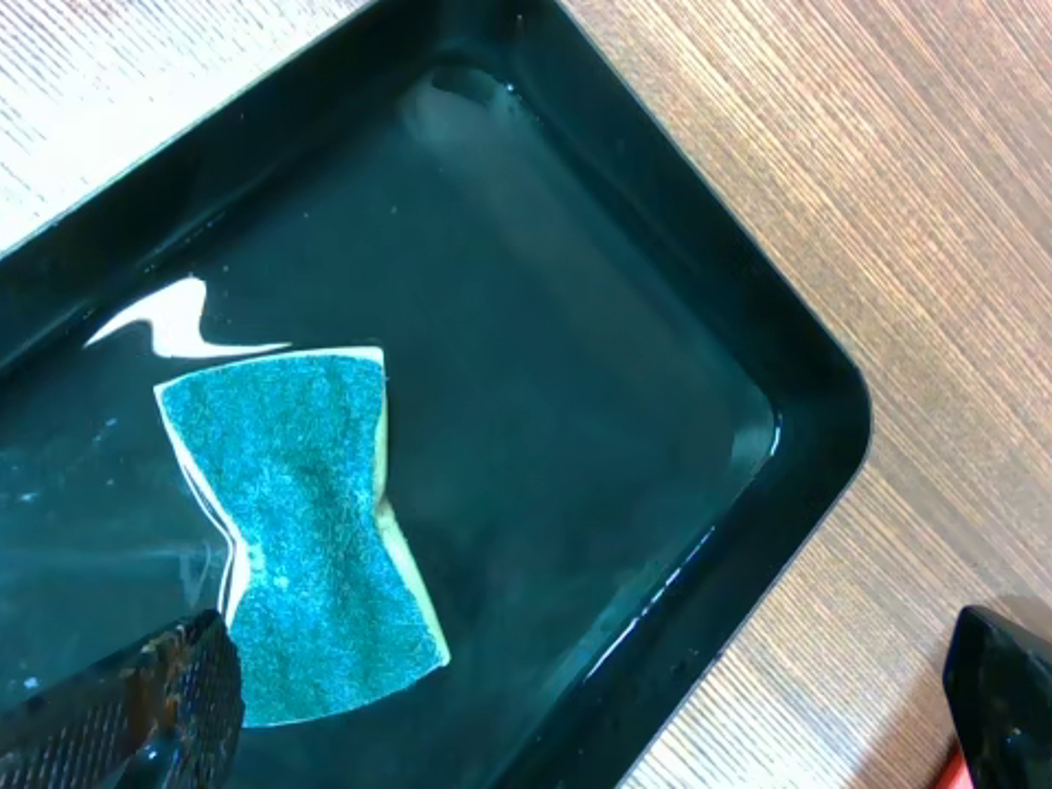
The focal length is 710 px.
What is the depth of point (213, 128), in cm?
16.8
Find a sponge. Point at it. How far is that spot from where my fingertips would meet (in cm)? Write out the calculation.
Where the fingertips would meet: at (585, 649), depth ≈ 9.5 cm
Sponge: at (307, 527), depth ≈ 17.0 cm
Ahead = object depth − fingertip depth = 17.0 − 9.5 = 7.5 cm
Right of the fingertips ≈ -6.8 cm
Down from the fingertips ≈ -0.3 cm
Total distance = √(ahead² + right² + down²) = √(7.5² + (-6.8)² + (-0.3)²) = 10.1 cm
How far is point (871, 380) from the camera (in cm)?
27.5
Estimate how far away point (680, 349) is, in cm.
24.3
